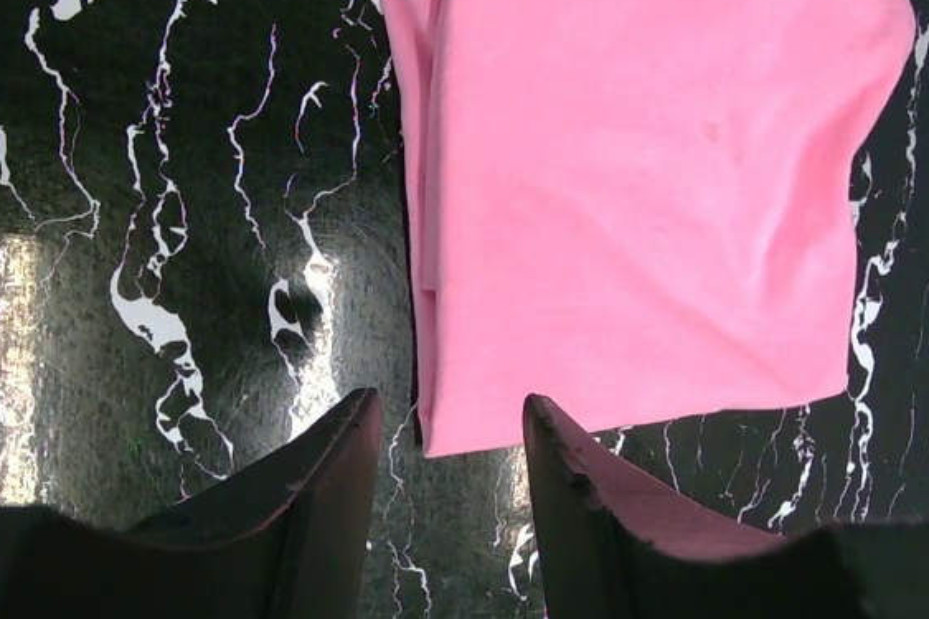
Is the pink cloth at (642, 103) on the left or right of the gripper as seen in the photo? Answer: Right.
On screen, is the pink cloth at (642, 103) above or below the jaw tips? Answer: Above.
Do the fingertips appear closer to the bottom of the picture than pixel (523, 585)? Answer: No.
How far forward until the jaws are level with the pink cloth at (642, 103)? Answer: Roughly 16.7 cm.
